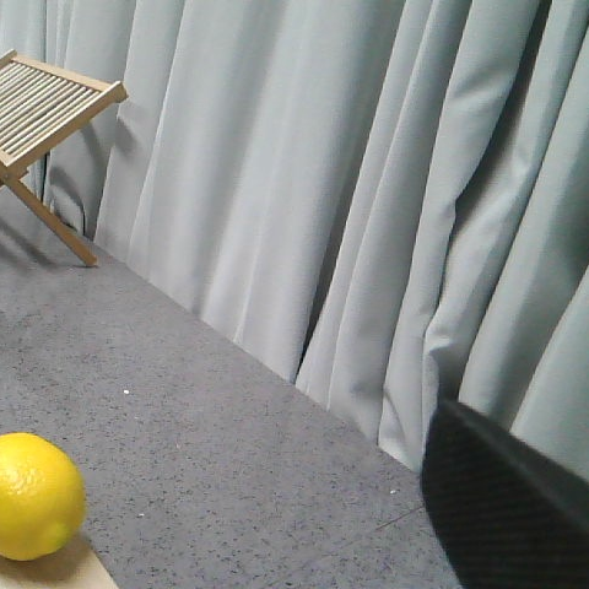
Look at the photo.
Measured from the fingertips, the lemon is 25.6 cm away.
